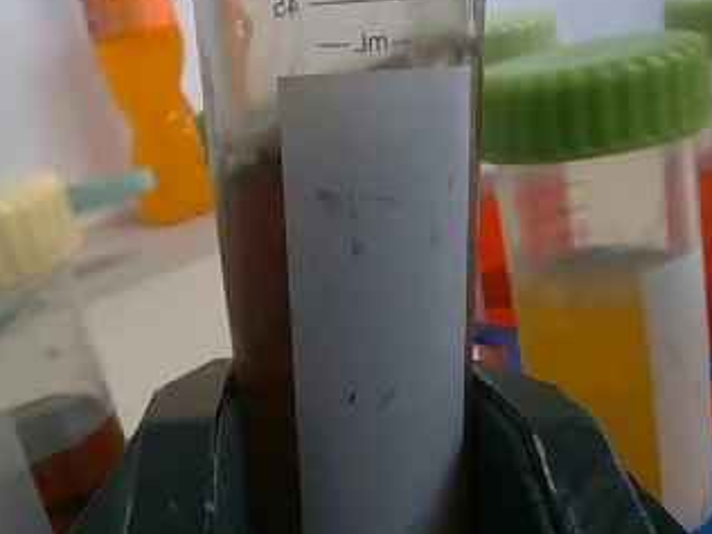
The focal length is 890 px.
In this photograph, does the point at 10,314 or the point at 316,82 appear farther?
the point at 10,314

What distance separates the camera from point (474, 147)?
0.083 m

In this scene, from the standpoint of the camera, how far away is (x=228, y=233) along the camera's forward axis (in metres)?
0.083

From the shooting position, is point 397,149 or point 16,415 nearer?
point 397,149

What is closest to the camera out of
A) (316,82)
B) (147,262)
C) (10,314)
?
(316,82)

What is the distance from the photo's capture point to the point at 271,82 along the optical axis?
0.249ft

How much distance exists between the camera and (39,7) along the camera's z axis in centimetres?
64.3

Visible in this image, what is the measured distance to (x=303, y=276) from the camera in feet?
0.256

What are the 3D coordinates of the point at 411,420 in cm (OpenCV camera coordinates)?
(0.5, 1.4, 8.1)

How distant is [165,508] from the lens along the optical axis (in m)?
0.066

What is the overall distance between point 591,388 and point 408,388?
6.6 cm

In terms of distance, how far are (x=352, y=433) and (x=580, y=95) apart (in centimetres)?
6.4

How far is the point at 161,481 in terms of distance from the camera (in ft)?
0.227

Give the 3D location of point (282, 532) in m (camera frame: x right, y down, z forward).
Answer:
(-0.007, 0.026, 0.086)

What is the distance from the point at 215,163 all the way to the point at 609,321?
2.92 inches

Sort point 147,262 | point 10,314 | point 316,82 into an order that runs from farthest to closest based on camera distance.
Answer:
point 147,262
point 10,314
point 316,82

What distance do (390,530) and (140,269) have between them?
461mm

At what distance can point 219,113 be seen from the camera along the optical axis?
0.265ft

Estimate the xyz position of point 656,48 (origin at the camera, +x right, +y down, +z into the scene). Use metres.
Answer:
(0.041, -0.030, 0.128)

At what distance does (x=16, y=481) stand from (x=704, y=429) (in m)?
0.106

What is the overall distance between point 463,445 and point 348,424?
0.041ft

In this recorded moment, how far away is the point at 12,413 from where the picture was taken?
0.128 metres

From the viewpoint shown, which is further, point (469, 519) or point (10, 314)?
point (10, 314)
